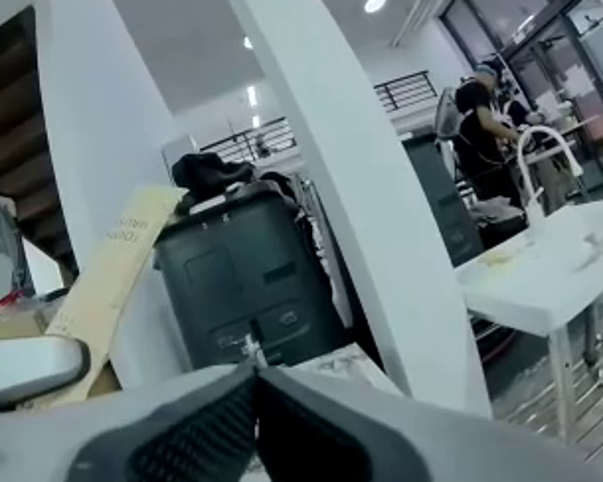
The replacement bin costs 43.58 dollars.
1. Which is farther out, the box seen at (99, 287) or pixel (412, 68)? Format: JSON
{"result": "pixel (412, 68)"}
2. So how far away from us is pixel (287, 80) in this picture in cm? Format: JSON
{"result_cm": 72.2}
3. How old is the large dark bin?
The photo can't show how old the bin is, so I can't tell.
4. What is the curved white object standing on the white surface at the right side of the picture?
It looks like a white faucet with a curved spout.
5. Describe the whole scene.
This is a tilted indoor view with gripper fingers along the bottom edge and a large dark plastic bin with dark items on top behind them. A white pillar stands to the right of the bin, with a white sink-like table and a person in dark clothes beyond it. Wooden stairs are at the upper left, and black railings are visible in the background.
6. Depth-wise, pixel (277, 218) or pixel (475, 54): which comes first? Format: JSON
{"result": "pixel (277, 218)"}
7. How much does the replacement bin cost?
The replacement bin costs 43.58 dollars.
